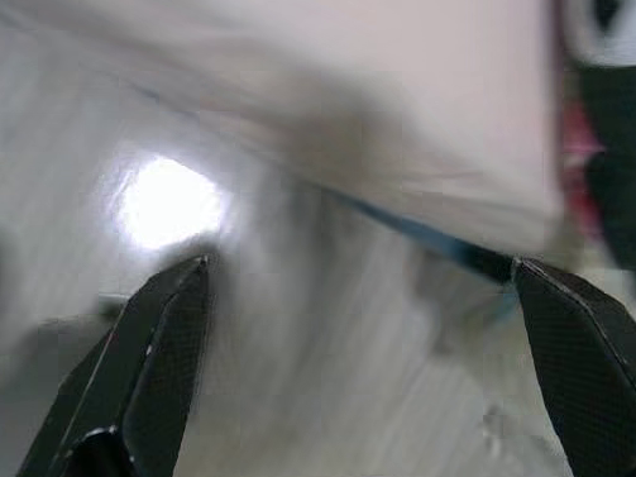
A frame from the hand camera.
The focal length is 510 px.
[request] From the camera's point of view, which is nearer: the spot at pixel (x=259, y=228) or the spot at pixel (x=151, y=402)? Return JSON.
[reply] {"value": "spot at pixel (x=151, y=402)"}
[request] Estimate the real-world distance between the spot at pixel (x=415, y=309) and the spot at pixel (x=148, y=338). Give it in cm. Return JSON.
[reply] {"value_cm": 64}
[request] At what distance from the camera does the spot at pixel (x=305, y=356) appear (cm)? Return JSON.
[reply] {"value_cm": 68}
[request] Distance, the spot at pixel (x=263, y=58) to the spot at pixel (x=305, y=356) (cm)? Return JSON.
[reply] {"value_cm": 50}
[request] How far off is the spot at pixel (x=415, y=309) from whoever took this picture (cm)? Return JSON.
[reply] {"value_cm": 69}
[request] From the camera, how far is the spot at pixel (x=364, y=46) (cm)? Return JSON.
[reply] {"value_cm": 21}
